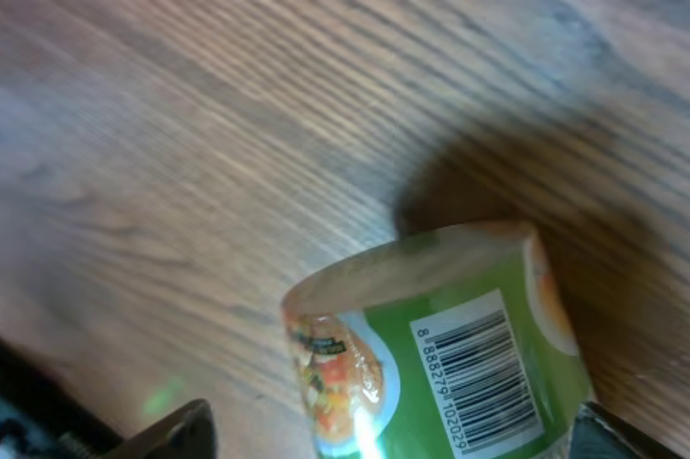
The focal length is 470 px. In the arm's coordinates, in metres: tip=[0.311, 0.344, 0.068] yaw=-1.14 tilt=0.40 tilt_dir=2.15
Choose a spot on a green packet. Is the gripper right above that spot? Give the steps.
Green packet: at (443, 379)
Spot straight below the gripper: (399, 407)
Error right in the image ≈ 0.007 m
Error up in the image ≈ 0.007 m
Image right, in the arm's axes = (cos(yaw), sin(yaw)) = (cos(-1.14), sin(-1.14)) = (0.418, -0.909)
Image up, in the arm's axes = (-sin(yaw), cos(yaw)) = (0.909, 0.418)
Move = error right × image right + error up × image up = 0.007 × (0.418, -0.909) + 0.007 × (0.909, 0.418) = (0.009, -0.003) m
Target = tip + move = (0.311, 0.344) + (0.009, -0.003) = (0.320, 0.341) m
Length of the move = √(0.009² + (-0.003)²) = 0.009 m
Lined up (within 0.02 m)? 0.009 < 0.02, so yes
